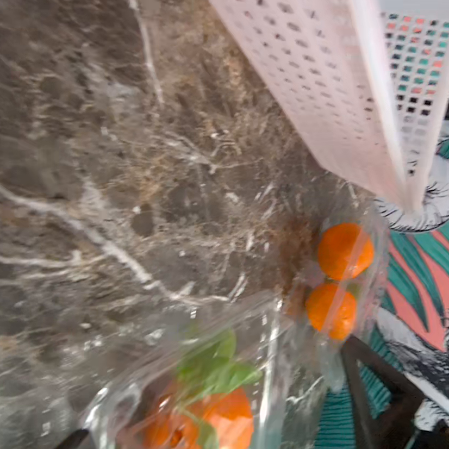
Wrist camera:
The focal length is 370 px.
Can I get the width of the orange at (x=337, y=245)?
6.1 centimetres.
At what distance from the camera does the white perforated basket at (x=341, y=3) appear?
14.2 centimetres.
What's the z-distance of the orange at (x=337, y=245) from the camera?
40.1 centimetres.
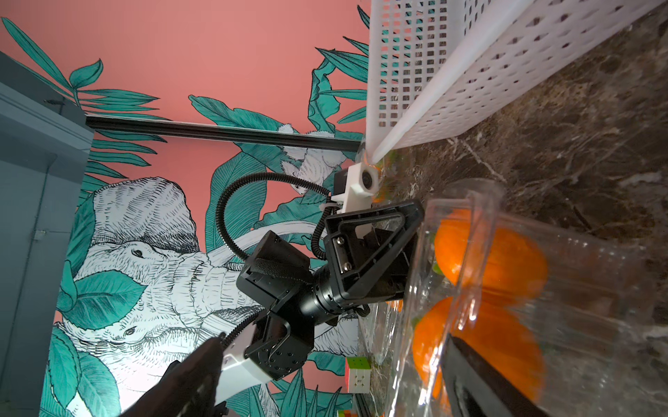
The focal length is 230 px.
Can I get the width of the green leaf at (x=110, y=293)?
17.5 centimetres.
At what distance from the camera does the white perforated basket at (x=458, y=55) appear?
10.9 centimetres.
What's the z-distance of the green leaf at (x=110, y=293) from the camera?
73.9 centimetres.
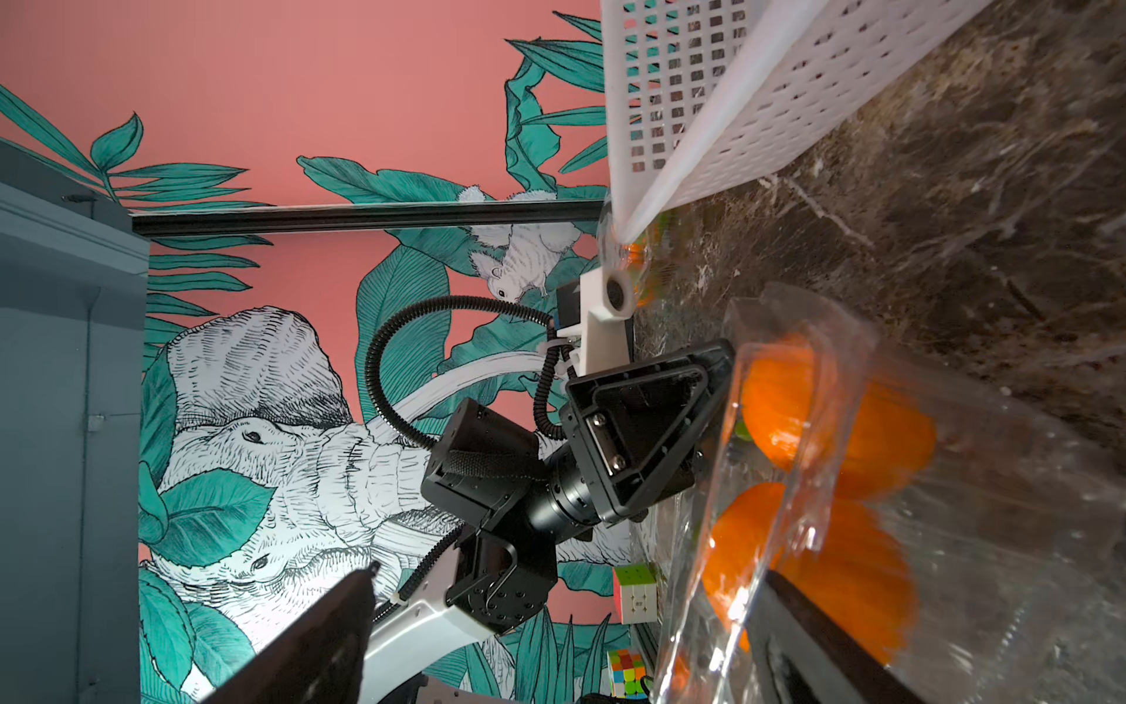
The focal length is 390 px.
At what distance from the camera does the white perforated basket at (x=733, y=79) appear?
11.3 centimetres.
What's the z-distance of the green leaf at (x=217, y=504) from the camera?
76.2 centimetres.
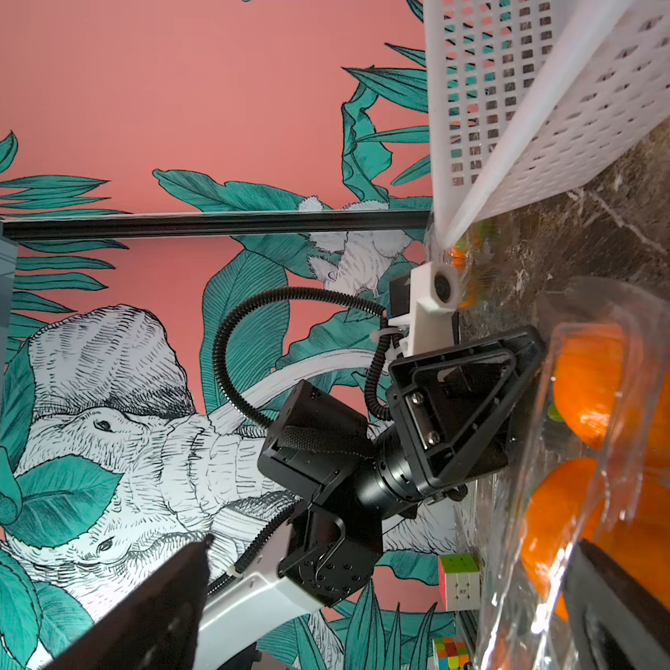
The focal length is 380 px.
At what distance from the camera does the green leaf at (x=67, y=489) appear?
77.5 centimetres.
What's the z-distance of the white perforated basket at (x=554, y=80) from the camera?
10.9 centimetres.
